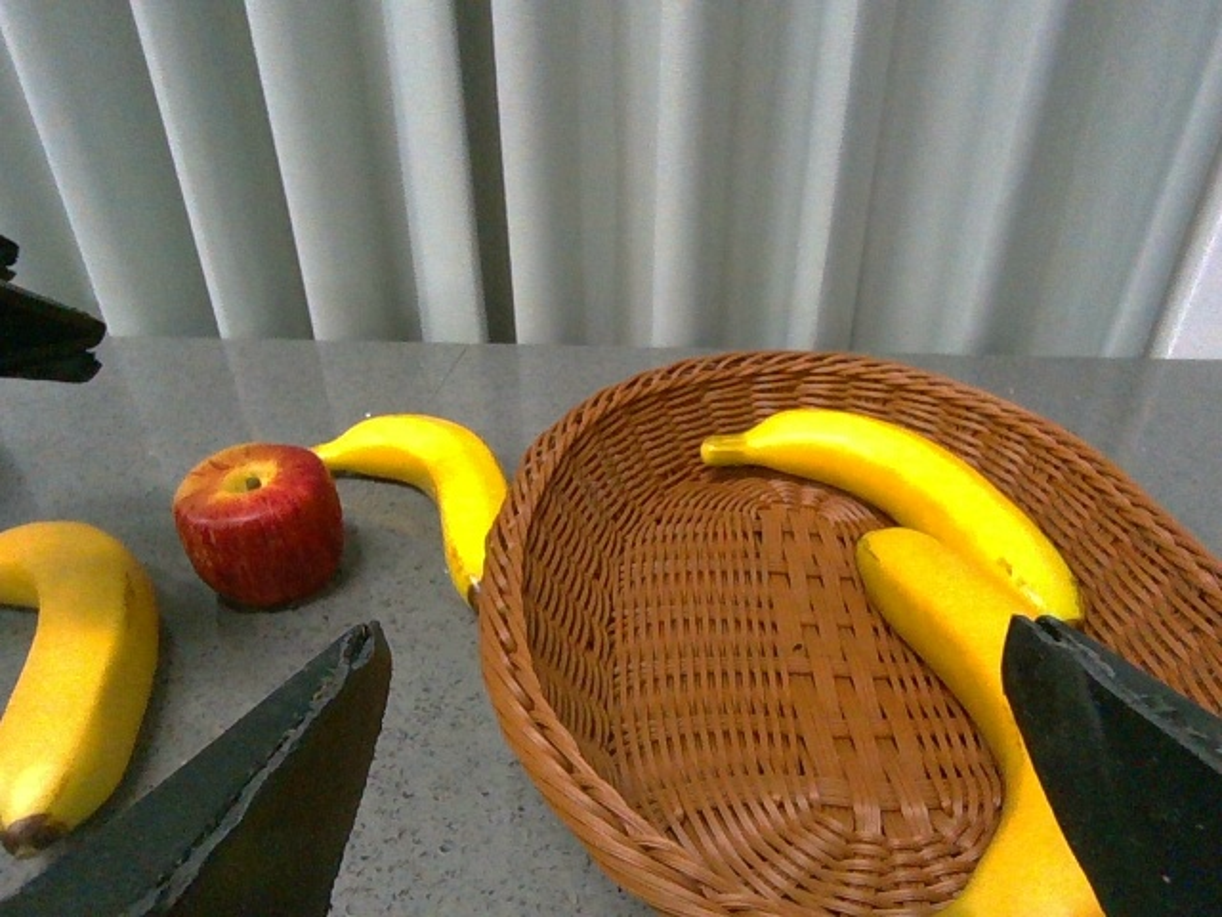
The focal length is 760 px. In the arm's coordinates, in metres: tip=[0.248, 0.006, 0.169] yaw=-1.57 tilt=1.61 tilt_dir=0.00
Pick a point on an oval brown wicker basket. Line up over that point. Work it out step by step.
Oval brown wicker basket: pixel (749, 749)
Where the gripper would land: below the picture
Offset right in the picture ≈ 0.036 m
Offset up in the picture ≈ 0.110 m
Picture right, in the arm's axes = (cos(yaw), sin(yaw)) = (cos(-1.57), sin(-1.57)) = (0.001, -1.000)
Picture up, in the arm's axes = (-sin(yaw), cos(yaw)) = (1.000, 0.001)
Move = offset right * picture right + offset up * picture up = 0.036 * (0.001, -1.000) + 0.110 * (1.000, 0.001) = (0.110, -0.036) m
New position = tip + move = (0.248, 0.006) + (0.110, -0.036) = (0.358, -0.030) m
Length of the move = sqrt(0.110^2 + (-0.036)^2) = 0.116 m
Lined up before moving (within 0.02 m)? 0.116 >= 0.02, so no
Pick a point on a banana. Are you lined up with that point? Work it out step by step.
Banana: pixel (79, 702)
Where the gripper would land: below the picture
Offset right in the picture ≈ -0.193 m
Offset up in the picture ≈ 0.112 m
Picture right, in the arm's axes = (cos(yaw), sin(yaw)) = (cos(-1.57), sin(-1.57)) = (0.001, -1.000)
Picture up, in the arm's axes = (-sin(yaw), cos(yaw)) = (1.000, 0.001)
Move = offset right * picture right + offset up * picture up = -0.193 * (0.001, -1.000) + 0.112 * (1.000, 0.001) = (0.112, 0.193) m
New position = tip + move = (0.248, 0.006) + (0.112, 0.193) = (0.360, 0.199) m
Length of the move = sqrt(0.112^2 + 0.193^2) = 0.223 m
Lined up (within 0.02 m)? 0.223 >= 0.02, so no
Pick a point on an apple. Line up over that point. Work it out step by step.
Apple: pixel (256, 507)
Where the gripper would land: below the picture
Offset right in the picture ≈ -0.163 m
Offset up in the picture ≈ 0.201 m
Picture right, in the arm's axes = (cos(yaw), sin(yaw)) = (cos(-1.57), sin(-1.57)) = (0.001, -1.000)
Picture up, in the arm's axes = (-sin(yaw), cos(yaw)) = (1.000, 0.001)
Move = offset right * picture right + offset up * picture up = -0.163 * (0.001, -1.000) + 0.201 * (1.000, 0.001) = (0.201, 0.163) m
New position = tip + move = (0.248, 0.006) + (0.201, 0.163) = (0.449, 0.169) m
Length of the move = sqrt(0.201^2 + 0.163^2) = 0.259 m
Lined up before moving (within 0.02 m)? 0.259 >= 0.02, so no
